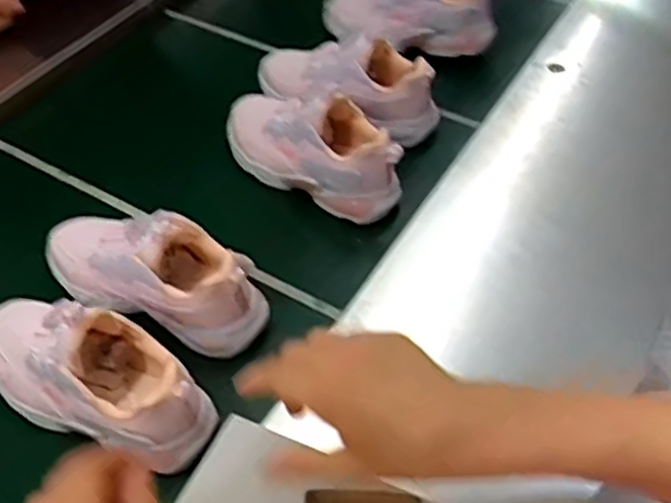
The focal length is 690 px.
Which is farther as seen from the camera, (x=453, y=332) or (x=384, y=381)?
(x=453, y=332)

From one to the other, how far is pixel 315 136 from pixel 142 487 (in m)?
0.41

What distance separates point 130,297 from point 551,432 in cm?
36.9

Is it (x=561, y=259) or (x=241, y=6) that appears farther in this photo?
(x=241, y=6)

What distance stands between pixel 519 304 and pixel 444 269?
2.99 inches

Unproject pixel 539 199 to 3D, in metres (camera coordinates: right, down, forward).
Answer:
(0.201, -0.051, 0.680)

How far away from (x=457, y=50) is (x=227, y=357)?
1.569ft

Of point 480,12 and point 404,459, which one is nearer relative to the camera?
point 404,459

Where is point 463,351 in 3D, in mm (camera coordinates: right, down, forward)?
(111, 87, 601)

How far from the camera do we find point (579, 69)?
810mm

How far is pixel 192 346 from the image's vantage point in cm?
60.5

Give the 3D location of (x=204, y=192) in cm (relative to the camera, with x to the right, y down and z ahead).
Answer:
(-24.6, -11.1, 129.7)

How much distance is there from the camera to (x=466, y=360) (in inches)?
23.60

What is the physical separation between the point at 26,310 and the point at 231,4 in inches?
31.24

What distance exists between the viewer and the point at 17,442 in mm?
546

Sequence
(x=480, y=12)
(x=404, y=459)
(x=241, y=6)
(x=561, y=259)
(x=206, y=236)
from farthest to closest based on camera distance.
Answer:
1. (x=241, y=6)
2. (x=480, y=12)
3. (x=561, y=259)
4. (x=206, y=236)
5. (x=404, y=459)

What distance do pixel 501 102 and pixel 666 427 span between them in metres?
0.49

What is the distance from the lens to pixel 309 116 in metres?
0.67

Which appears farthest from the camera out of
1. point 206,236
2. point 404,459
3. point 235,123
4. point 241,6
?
point 241,6

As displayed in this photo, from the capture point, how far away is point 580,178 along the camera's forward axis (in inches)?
27.80

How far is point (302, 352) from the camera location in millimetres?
403

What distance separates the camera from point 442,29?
2.814 feet

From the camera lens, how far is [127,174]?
4.031 feet
